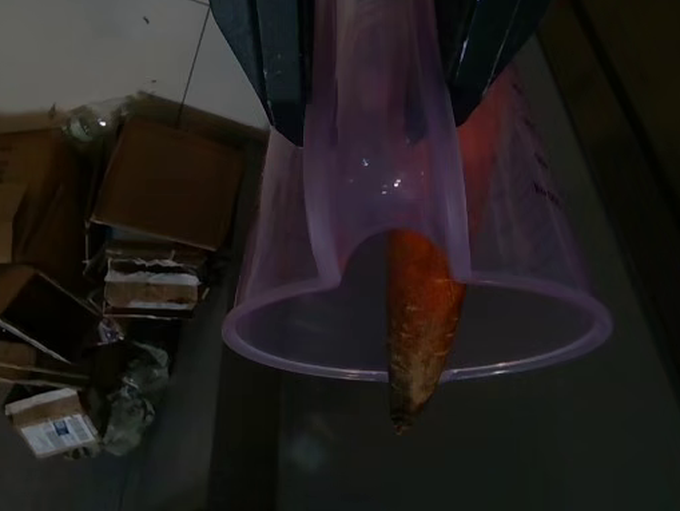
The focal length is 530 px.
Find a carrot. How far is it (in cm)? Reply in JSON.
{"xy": [425, 300], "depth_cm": 11.7}
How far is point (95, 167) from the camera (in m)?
1.022
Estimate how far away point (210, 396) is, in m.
0.886
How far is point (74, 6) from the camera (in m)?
0.842
